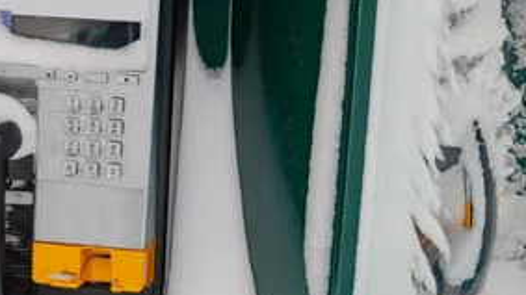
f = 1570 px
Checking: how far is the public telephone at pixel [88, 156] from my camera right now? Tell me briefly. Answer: The depth is 1.53 metres.
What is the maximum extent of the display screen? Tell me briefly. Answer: About 0.13 metres, I think.
